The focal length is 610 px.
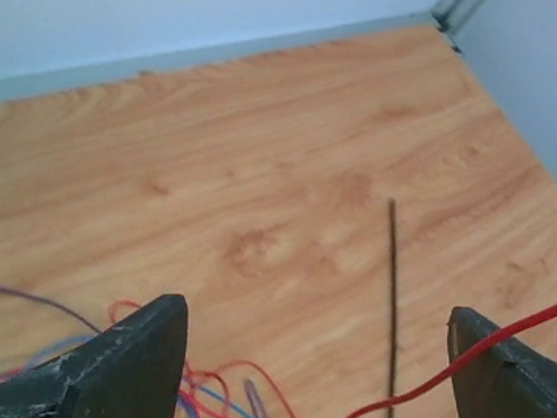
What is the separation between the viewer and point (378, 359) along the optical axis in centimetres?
40.0

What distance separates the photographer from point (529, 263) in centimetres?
52.0

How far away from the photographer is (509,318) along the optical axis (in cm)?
47.4

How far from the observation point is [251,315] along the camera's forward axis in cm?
37.9

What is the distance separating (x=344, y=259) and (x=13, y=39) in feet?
0.851

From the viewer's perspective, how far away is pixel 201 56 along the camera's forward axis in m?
0.490

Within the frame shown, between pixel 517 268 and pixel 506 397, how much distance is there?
446 millimetres

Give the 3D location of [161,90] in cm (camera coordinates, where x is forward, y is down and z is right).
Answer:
(44.7, -8.5, -8.4)

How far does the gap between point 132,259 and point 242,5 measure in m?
0.241

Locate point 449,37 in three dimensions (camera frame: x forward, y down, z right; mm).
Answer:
(716, -203, 203)

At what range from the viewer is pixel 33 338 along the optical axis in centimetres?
31.9

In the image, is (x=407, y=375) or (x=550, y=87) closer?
(x=407, y=375)

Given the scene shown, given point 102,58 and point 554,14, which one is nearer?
point 102,58

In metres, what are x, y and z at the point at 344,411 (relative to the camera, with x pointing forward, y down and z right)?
(0.369, 0.126, 0.041)

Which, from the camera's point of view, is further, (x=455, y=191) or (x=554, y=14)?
(x=554, y=14)

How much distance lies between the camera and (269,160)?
456mm

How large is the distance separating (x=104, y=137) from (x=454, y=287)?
28.0 cm

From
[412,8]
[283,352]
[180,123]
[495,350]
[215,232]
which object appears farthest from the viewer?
[412,8]

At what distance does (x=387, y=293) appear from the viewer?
0.434m

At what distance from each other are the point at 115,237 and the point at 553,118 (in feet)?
1.684

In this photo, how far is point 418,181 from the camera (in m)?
0.514

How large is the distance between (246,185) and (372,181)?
11.3cm

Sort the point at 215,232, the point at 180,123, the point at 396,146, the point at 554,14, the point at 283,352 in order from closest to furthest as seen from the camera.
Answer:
the point at 283,352 → the point at 215,232 → the point at 180,123 → the point at 396,146 → the point at 554,14
